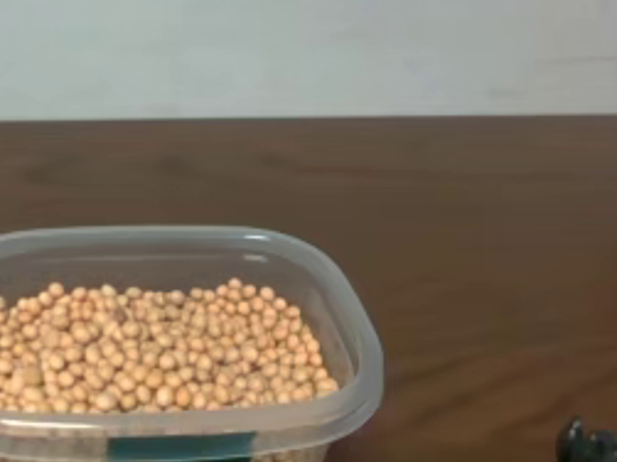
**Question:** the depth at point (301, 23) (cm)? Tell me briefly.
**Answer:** I'd estimate 61.4 centimeters.

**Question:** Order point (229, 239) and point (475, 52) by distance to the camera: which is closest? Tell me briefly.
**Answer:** Point (229, 239), I think.

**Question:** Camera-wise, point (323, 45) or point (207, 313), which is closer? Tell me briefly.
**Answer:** That's point (207, 313).

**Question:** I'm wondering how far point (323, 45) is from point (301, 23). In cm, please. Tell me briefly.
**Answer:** I get 2.6 centimeters.

